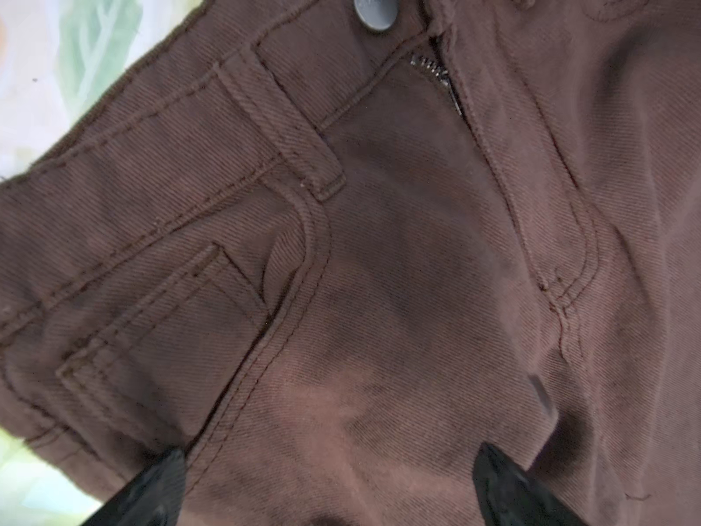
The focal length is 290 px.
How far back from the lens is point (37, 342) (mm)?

80mm.

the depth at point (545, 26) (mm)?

135mm.

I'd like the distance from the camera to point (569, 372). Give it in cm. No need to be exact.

15cm.

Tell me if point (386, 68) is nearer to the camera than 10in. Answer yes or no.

Yes.

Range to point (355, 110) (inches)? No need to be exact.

5in.

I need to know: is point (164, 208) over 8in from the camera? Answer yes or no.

No.

